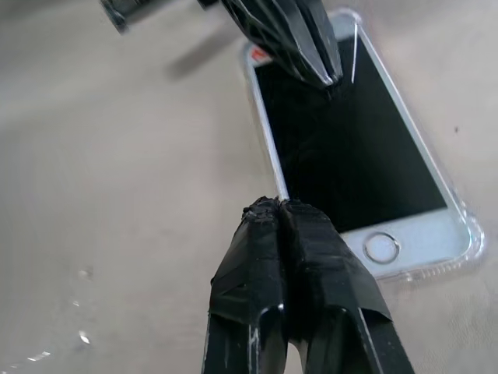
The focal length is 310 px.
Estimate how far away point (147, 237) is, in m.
0.128
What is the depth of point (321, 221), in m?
0.078
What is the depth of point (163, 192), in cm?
13.4
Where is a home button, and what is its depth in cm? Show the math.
Pixel: (382, 248)
Edge pixels: (364, 248), (398, 248)
Size in the image = 398 - 364 = 34 px
Physical size: about 1.1 cm
Depth = focal length * physical size / size in the image = 310 * 1.1 / 34 = 10.0 cm
